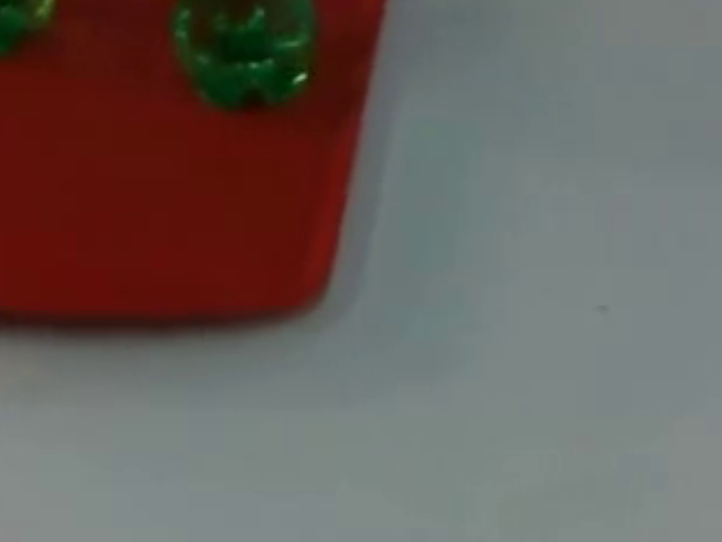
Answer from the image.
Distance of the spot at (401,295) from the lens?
533 millimetres
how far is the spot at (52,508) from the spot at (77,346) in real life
73 millimetres
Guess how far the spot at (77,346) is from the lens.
510 millimetres
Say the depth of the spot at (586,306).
532 millimetres
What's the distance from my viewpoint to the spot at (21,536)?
451 millimetres
